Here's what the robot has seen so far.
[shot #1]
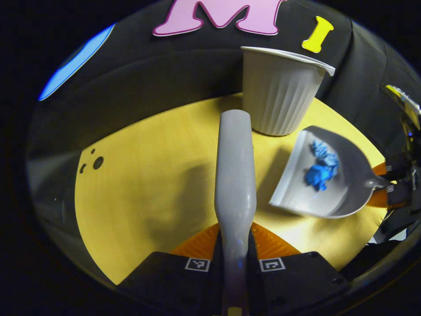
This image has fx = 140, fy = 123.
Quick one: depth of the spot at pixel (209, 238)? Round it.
about 0.11m
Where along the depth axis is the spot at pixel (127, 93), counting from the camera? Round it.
about 0.32m
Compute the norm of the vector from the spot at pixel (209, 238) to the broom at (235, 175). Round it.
about 0.07m
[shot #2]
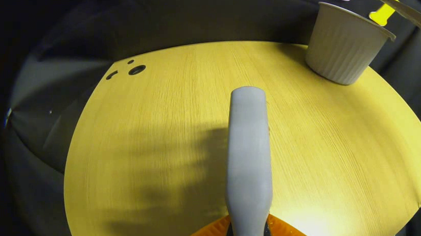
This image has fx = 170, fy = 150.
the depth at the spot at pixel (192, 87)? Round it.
about 0.35m
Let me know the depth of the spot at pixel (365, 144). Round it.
about 0.20m
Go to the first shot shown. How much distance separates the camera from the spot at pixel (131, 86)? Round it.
about 0.31m
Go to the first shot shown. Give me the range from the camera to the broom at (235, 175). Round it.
about 0.11m
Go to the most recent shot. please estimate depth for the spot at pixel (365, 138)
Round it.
about 0.21m
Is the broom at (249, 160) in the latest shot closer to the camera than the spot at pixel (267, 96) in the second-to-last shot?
yes
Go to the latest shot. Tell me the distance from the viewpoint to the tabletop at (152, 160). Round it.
about 0.23m
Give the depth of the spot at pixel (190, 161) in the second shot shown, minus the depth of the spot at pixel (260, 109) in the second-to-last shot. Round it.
-0.06m
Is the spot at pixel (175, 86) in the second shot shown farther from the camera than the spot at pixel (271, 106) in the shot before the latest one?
yes
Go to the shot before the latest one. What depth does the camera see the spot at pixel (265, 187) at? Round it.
about 0.26m
